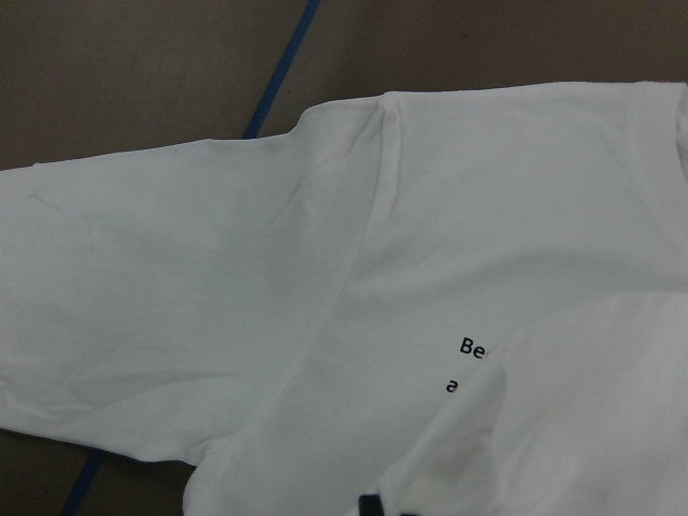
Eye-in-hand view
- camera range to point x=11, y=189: 0.372 metres.
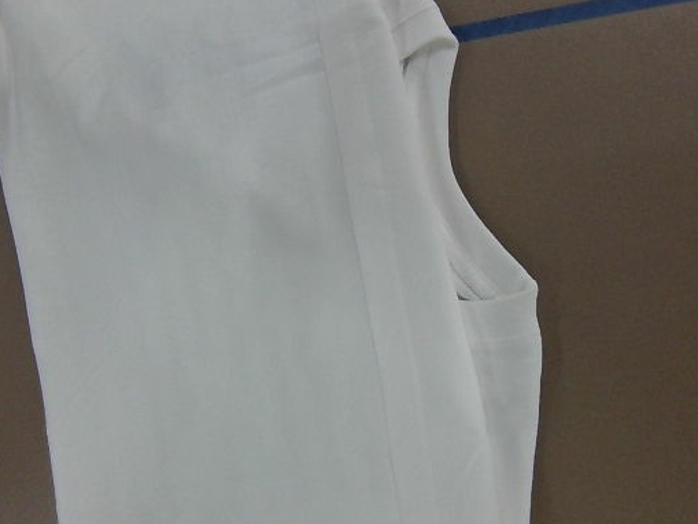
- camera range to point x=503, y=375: 0.336 metres.
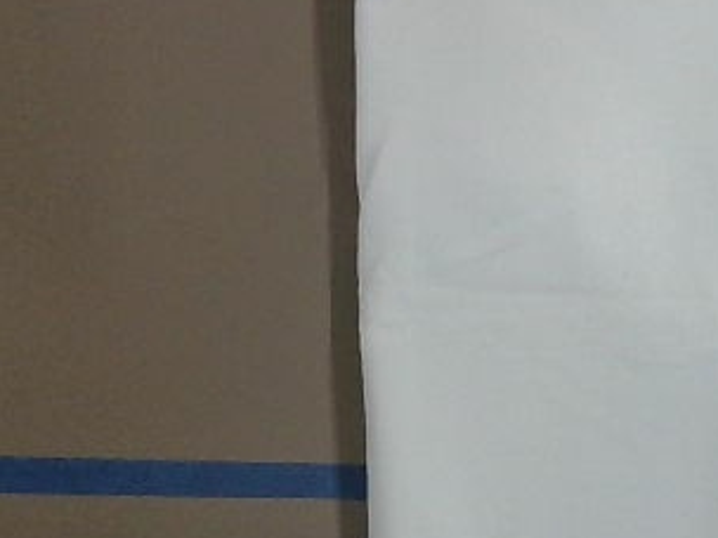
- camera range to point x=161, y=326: 0.325 metres.
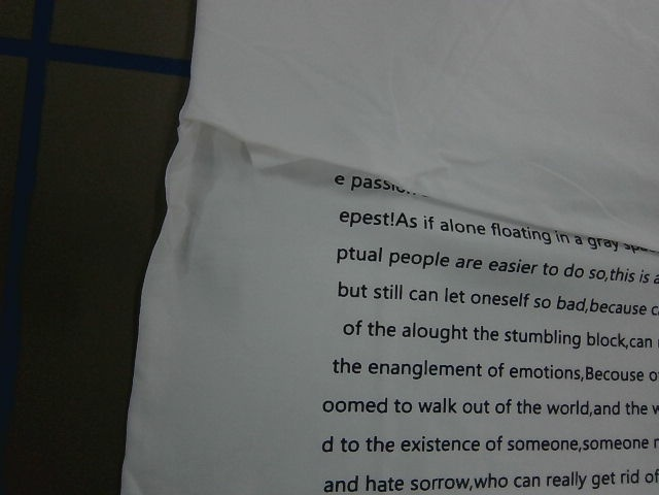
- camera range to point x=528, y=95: 0.317 metres.
